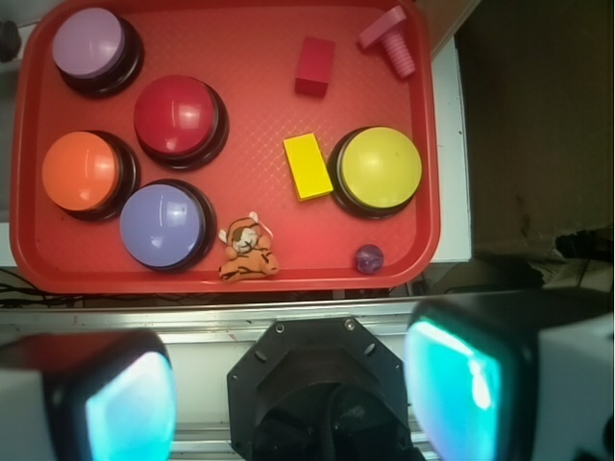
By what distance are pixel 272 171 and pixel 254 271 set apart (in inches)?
3.99

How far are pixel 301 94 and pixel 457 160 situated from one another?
176 millimetres

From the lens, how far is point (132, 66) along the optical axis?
30.0cm

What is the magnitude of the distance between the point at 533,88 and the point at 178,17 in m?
0.365

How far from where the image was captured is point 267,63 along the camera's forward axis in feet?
1.041

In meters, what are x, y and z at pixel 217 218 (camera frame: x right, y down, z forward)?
(-0.072, -0.016, 0.306)

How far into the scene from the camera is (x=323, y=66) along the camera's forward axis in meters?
0.303

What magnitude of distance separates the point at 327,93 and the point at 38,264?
33.2cm

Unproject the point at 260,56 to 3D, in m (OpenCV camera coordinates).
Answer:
(-0.032, -0.183, 0.318)

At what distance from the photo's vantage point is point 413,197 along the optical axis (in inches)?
12.44

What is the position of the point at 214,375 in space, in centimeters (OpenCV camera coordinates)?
(-7.3, 13.3, 29.6)

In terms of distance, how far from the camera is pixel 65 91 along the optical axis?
307mm

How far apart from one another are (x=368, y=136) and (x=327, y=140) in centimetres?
4.8

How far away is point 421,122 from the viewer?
1.018 ft

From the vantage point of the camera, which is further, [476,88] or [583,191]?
[476,88]

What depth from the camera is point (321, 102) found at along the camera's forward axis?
0.317 m

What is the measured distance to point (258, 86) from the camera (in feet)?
1.036

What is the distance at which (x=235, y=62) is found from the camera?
12.45 inches

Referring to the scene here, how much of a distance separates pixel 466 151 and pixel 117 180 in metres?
0.344
